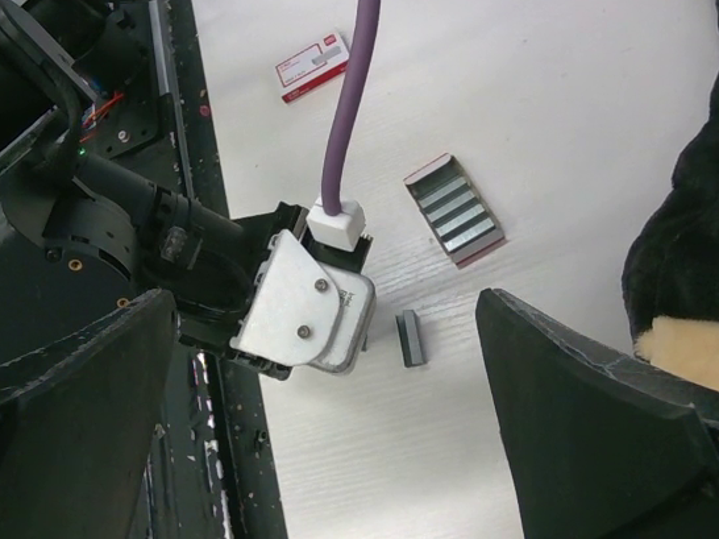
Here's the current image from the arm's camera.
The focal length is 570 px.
1. how far ahead of the gripper tips is the small white-and-red box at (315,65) along its axis
Give it in cm. Reply in plain English.
33.5 centimeters from the fingertips.
2. In which lateral direction, left or right, does the small white-and-red box sit relative to the gripper? Reply in plain English.
I'm going with left.
